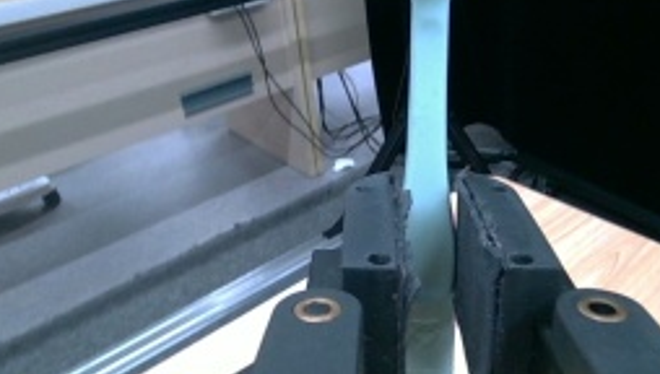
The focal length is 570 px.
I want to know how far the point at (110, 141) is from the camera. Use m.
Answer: Around 1.42 m.
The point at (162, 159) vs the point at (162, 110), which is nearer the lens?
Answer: The point at (162, 110).
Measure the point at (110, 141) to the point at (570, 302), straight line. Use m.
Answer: Around 1.47 m.
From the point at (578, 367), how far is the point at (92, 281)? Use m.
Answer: Around 1.59 m.
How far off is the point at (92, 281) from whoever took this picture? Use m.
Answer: Around 1.50 m.
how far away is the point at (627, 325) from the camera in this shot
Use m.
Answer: Around 0.07 m.
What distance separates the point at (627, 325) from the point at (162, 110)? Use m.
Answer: Around 1.49 m.
